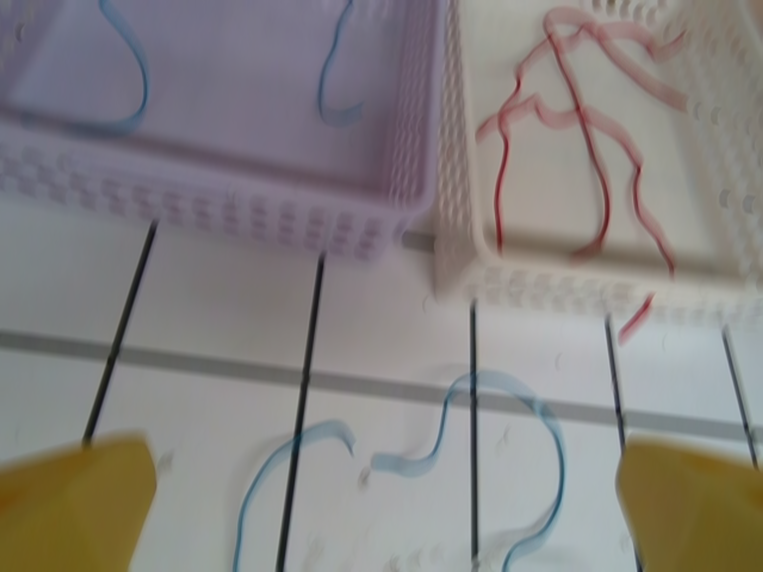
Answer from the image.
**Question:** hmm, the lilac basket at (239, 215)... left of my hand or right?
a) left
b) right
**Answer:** a

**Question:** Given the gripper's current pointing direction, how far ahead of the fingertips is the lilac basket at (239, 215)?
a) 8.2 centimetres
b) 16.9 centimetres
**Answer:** b

